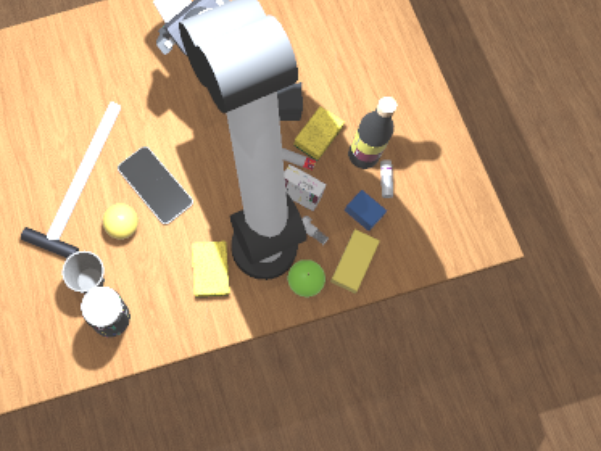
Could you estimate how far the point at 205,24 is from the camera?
0.99 m

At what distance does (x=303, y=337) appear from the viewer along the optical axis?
7.070 ft

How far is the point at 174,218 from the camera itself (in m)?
1.47

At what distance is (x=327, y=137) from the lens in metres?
1.52

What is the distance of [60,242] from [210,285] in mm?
294

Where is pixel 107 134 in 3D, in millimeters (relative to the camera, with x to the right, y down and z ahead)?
(-376, -178, 1494)

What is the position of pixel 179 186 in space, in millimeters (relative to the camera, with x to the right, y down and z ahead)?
(-231, -76, 1489)

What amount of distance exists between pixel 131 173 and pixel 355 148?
429 mm

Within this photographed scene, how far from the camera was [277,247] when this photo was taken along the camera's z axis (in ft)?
4.32

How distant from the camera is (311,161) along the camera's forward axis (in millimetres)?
1514

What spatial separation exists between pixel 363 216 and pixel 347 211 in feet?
0.14

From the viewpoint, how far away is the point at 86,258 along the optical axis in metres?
1.39

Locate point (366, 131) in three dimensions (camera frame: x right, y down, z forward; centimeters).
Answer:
(11.5, -16.6, 140.1)

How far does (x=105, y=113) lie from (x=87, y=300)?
40.6 cm

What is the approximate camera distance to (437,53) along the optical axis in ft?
7.96

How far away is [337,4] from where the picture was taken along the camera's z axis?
1.64 meters
